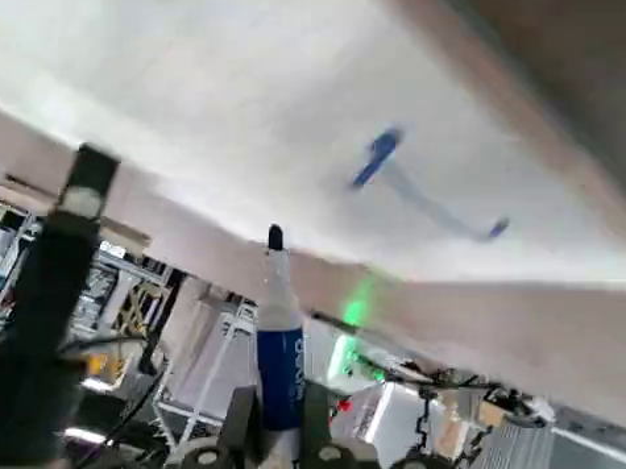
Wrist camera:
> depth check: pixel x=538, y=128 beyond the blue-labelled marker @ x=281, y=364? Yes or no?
no
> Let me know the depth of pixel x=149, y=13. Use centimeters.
11.3
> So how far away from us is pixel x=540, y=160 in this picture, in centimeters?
11.2
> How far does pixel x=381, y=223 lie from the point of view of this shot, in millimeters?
190
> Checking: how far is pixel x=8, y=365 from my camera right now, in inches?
10.0
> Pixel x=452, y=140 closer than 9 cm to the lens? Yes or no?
no
